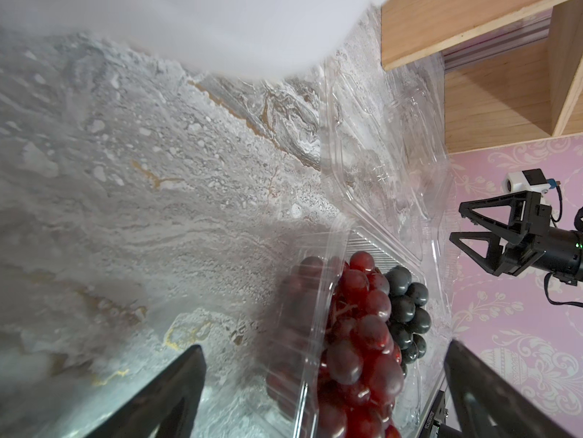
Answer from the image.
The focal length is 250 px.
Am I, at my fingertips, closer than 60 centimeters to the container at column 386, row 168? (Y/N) Y
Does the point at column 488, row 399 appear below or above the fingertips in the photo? below
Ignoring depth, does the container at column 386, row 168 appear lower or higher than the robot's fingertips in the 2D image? higher
